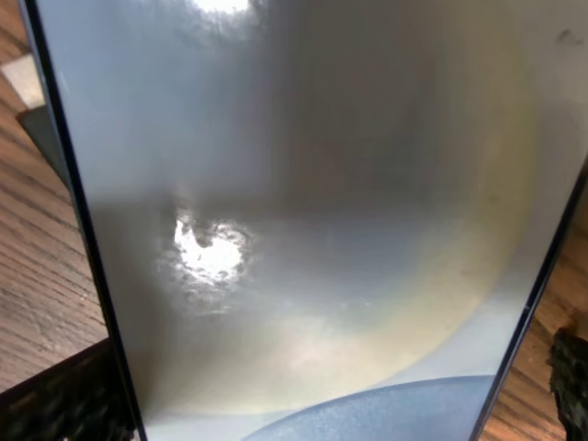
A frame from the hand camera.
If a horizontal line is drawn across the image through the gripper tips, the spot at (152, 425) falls below it.
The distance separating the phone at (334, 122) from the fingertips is 5.7 cm.
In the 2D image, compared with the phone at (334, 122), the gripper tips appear lower.
